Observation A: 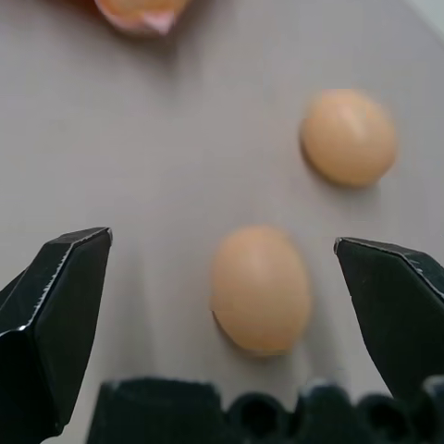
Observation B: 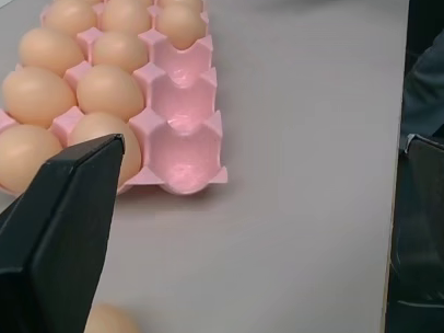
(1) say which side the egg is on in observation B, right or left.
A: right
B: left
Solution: B
